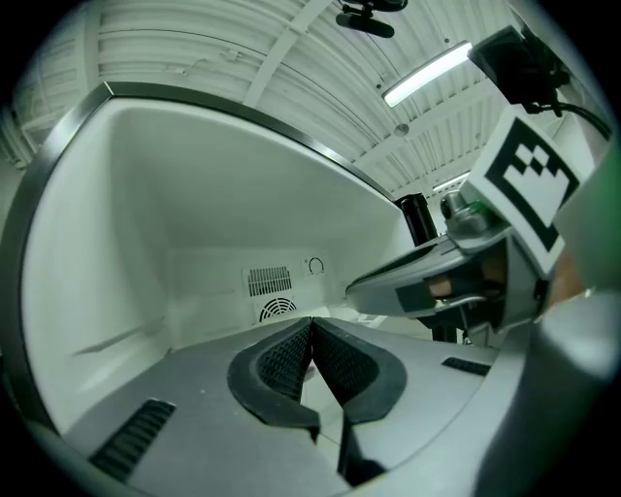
<question>Along the viewing direction, how far away is the surface at (283,307)?</question>
<answer>27.5 centimeters</answer>
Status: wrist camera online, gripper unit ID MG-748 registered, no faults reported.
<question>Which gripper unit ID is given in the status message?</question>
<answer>The gripper unit ID given is MG-748.</answer>
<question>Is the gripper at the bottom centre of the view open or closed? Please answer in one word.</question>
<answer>Closed</answer>
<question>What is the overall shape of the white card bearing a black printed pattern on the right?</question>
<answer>The card is square in shape.</answer>
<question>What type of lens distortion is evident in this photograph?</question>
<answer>The photograph shows strong fisheye distortion, with curved lines and darkened corners.</answer>
